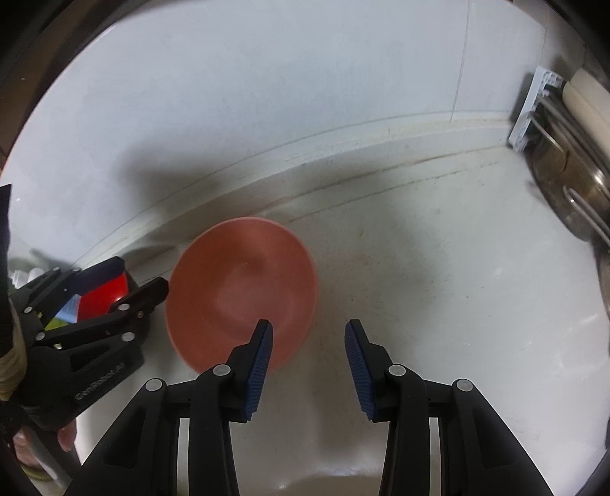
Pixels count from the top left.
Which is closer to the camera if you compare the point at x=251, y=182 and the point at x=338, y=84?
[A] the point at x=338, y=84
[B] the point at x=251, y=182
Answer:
A
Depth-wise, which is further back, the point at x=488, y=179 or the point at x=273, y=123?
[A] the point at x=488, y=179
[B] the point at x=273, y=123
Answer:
A
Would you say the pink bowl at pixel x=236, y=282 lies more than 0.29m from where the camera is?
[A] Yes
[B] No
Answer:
B
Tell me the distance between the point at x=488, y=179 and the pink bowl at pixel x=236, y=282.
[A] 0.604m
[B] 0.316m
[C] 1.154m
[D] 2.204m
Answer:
B
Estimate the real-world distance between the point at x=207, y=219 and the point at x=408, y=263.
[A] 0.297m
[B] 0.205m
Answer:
B
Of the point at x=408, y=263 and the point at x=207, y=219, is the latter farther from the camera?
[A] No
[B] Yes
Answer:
B
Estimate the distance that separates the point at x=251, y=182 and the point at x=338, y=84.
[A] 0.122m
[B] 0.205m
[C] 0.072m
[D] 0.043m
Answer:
A
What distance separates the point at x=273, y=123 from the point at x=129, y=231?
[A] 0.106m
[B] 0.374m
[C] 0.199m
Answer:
C
